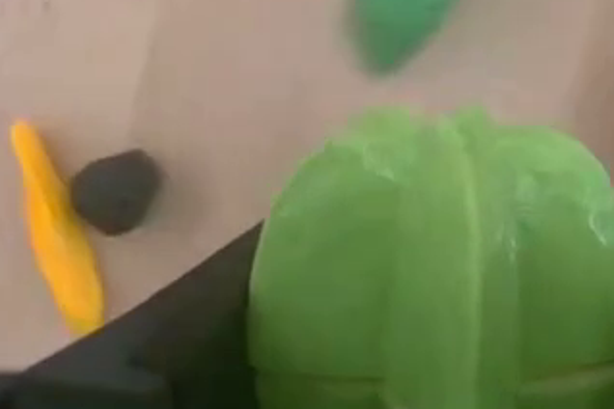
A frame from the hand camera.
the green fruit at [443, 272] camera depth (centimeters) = 7.3
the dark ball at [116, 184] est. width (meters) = 0.025
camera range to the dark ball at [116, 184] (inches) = 7.2
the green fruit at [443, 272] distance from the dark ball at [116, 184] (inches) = 5.4
